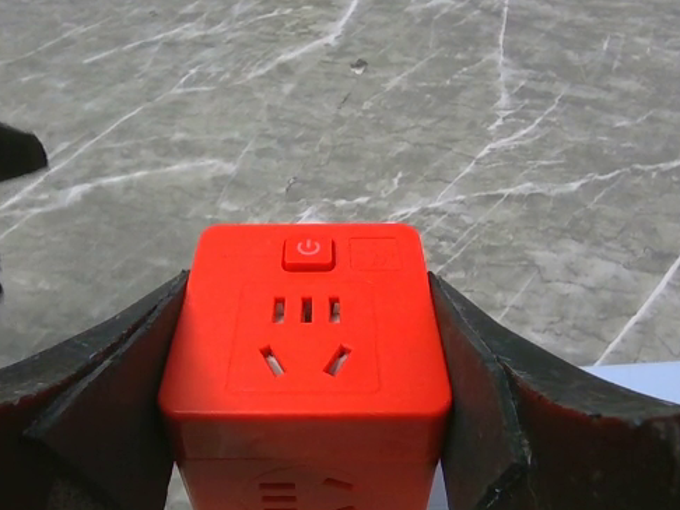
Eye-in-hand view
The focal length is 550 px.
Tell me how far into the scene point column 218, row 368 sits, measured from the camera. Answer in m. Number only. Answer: 0.114
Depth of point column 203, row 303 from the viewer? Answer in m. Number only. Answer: 0.127
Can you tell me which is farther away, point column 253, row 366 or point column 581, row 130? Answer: point column 581, row 130
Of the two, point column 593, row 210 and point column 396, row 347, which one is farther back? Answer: point column 593, row 210
